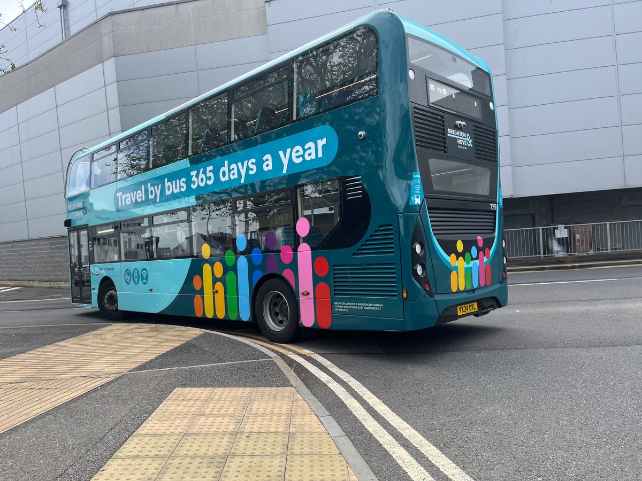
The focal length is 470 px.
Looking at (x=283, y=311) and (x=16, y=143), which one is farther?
(x=16, y=143)

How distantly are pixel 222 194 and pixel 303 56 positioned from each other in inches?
105

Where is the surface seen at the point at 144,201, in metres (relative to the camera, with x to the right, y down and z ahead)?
(-3.70, -0.81, 9.80)

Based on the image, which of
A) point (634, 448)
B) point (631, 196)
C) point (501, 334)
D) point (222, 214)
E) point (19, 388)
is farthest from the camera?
point (631, 196)

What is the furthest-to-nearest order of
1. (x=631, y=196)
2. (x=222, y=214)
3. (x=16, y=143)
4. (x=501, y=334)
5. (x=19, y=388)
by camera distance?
(x=16, y=143) > (x=631, y=196) > (x=222, y=214) > (x=501, y=334) > (x=19, y=388)

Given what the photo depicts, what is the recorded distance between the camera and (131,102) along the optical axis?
21750 mm

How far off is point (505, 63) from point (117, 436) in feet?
66.8

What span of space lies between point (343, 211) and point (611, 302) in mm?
5877

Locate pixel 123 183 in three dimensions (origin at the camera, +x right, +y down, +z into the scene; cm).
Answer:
(-436, -126, 1035)

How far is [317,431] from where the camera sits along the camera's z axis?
359 centimetres

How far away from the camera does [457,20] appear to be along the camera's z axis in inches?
763

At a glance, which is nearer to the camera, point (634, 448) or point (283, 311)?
point (634, 448)

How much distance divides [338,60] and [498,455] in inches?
194

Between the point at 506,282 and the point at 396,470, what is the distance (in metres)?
4.50

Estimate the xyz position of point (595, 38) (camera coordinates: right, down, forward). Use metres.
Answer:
(11.36, -8.37, 19.38)

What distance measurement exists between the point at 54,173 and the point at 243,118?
2205cm

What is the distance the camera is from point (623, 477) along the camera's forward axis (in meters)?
2.79

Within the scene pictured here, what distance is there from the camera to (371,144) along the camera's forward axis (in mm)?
5695

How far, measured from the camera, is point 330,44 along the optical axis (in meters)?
6.26

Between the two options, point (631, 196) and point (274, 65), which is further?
point (631, 196)

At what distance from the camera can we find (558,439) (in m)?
3.34

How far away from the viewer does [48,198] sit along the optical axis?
1001 inches

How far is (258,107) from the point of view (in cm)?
732
